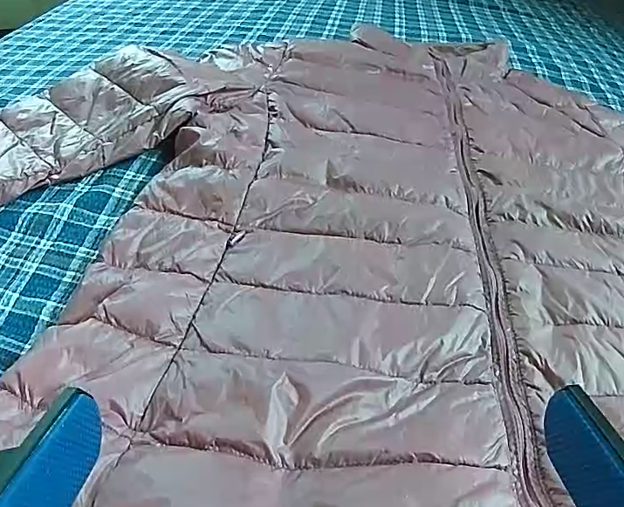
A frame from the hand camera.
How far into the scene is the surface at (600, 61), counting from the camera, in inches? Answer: 28.5 in.
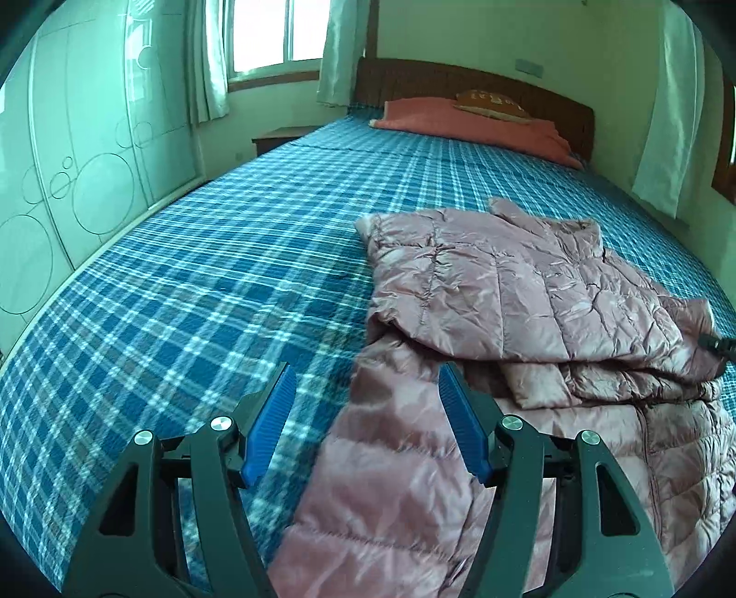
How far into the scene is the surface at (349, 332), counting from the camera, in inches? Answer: 8.2 in.
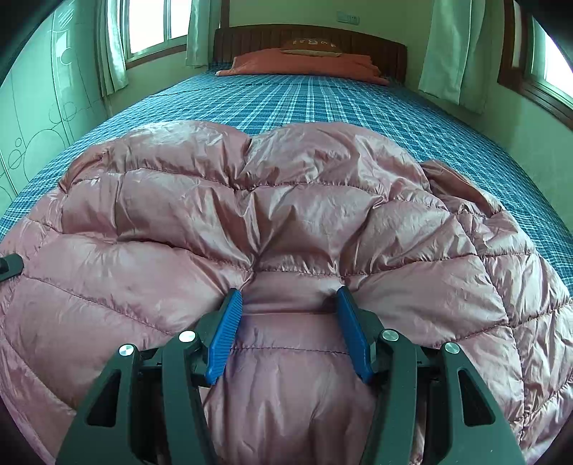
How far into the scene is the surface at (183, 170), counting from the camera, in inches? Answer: 5.5 in.
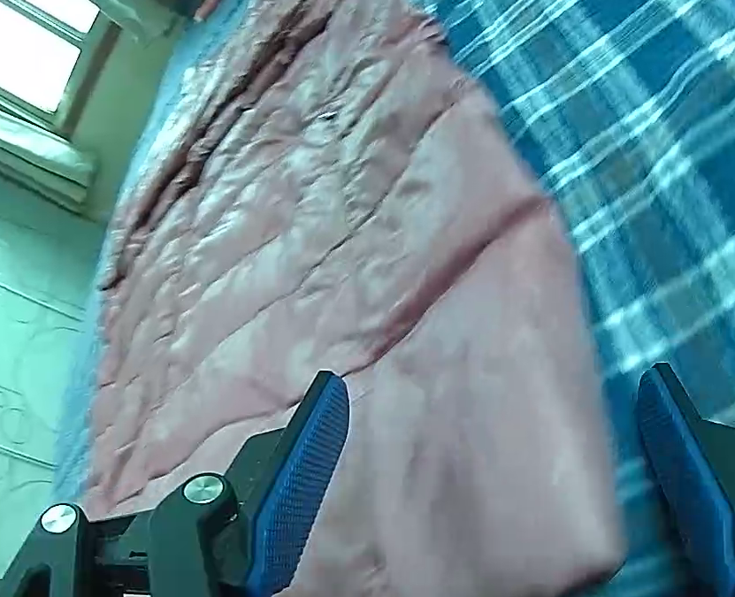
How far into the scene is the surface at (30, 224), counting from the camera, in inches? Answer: 93.7 in.
